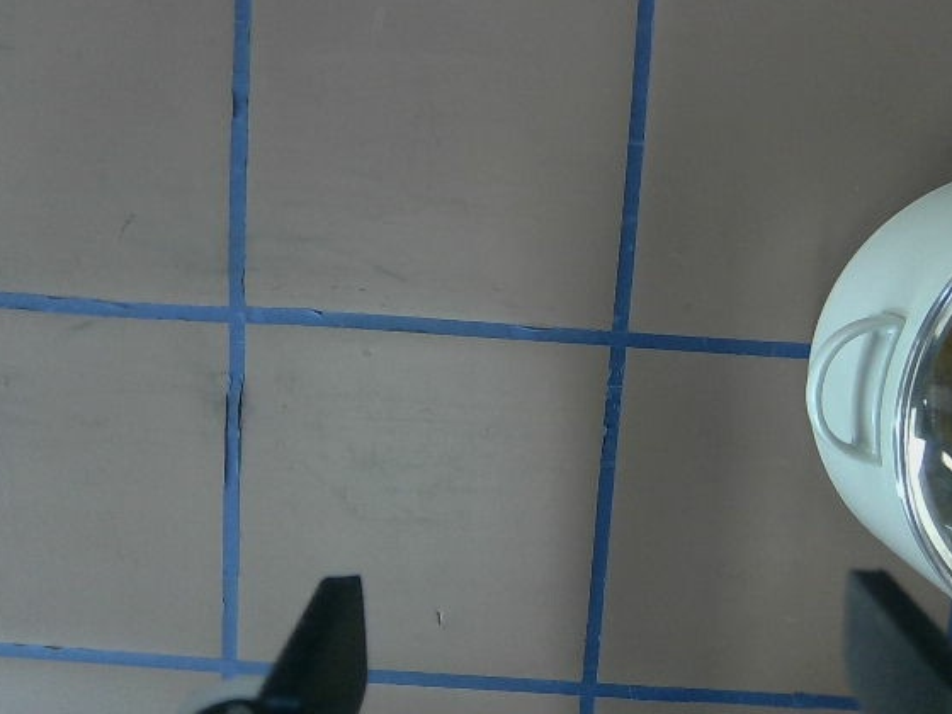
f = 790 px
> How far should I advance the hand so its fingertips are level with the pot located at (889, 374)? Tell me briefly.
About 21.2 centimetres along the axis.
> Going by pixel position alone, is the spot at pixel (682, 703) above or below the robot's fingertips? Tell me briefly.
In the image, the spot at pixel (682, 703) is below the robot's fingertips.
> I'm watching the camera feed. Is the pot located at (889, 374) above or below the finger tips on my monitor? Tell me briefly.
The pot located at (889, 374) appears above the finger tips in the picture.
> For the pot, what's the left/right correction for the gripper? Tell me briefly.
Best guess: 15.4 centimetres to the right.
